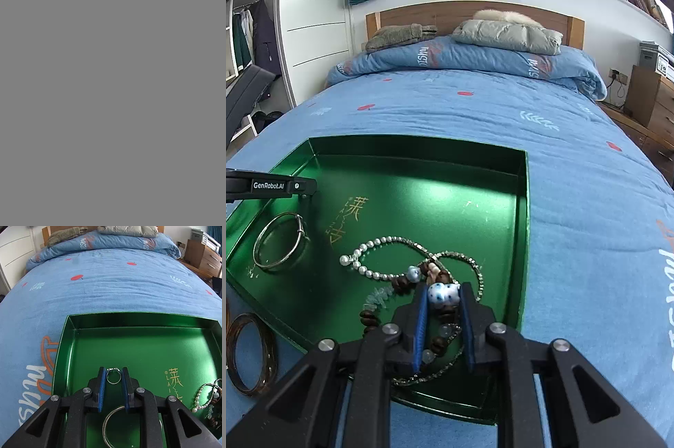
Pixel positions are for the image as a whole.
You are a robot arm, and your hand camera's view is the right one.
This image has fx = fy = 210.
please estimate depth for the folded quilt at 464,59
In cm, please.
79.0 cm
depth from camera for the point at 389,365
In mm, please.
58 mm
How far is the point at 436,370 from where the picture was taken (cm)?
10.0 cm
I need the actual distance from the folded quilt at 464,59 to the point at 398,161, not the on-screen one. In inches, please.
36.3 in
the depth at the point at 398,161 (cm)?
23.3 cm
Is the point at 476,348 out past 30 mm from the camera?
yes
